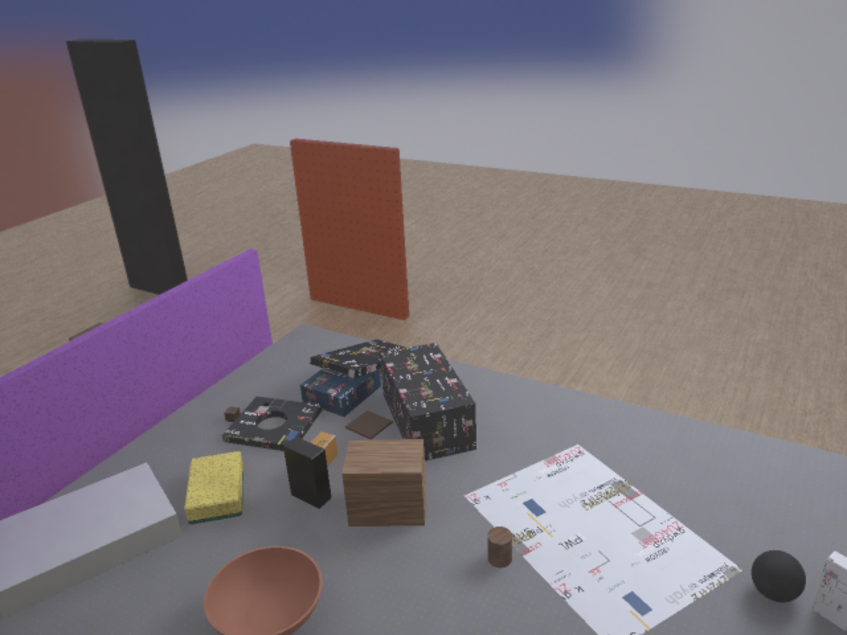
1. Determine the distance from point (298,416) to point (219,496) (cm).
~22.4 cm
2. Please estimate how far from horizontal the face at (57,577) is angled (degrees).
~90°
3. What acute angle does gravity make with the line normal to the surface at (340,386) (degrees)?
~0°
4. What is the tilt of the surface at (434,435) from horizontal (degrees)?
~90°
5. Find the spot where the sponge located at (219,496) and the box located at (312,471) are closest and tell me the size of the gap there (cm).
~6.8 cm
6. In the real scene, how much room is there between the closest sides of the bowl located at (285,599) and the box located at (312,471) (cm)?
~11.3 cm
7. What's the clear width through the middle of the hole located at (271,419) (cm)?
~5.1 cm
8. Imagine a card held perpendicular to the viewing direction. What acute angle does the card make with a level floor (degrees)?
~63°
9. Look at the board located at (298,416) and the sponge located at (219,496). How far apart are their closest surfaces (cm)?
~4.8 cm
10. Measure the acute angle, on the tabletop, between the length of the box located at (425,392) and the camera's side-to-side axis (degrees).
~74°
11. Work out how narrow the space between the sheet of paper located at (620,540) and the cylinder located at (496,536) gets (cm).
~1.1 cm
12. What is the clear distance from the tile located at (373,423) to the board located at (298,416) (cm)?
~5.7 cm
